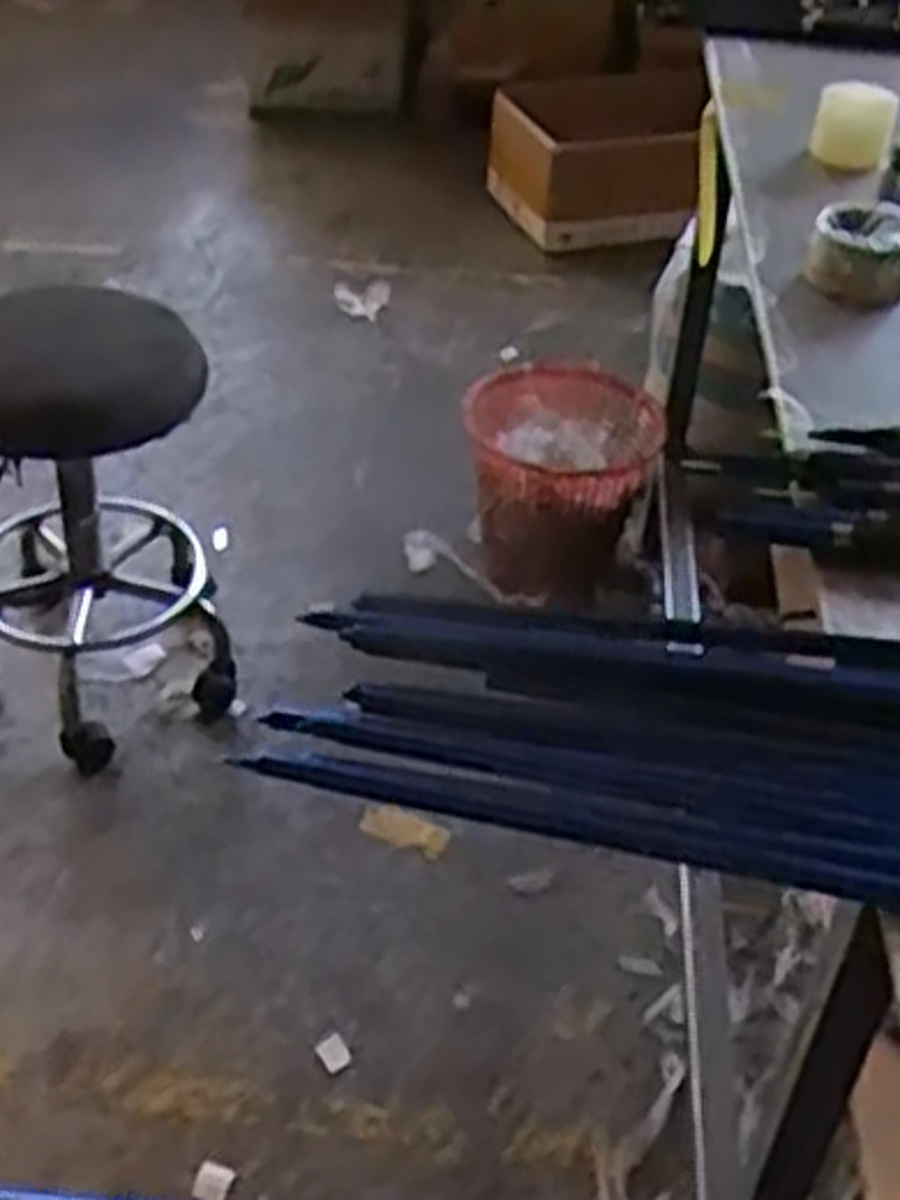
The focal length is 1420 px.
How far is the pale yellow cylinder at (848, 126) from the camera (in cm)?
133.6
